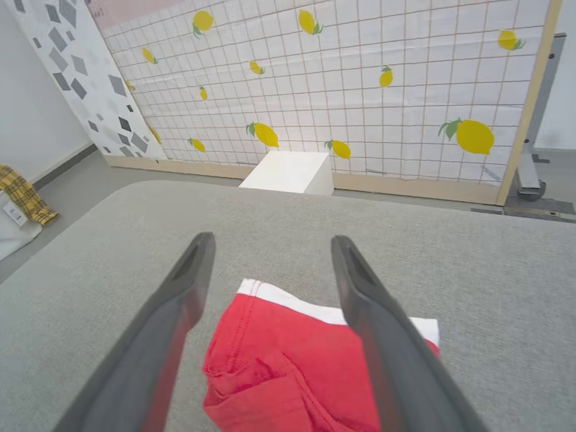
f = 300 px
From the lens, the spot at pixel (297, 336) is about 0.232 meters away.
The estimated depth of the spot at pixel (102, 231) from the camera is 0.484 meters.
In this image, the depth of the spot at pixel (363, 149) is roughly 0.882 meters.
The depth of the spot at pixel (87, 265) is 0.422 meters.
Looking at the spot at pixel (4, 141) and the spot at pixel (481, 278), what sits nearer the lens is the spot at pixel (481, 278).
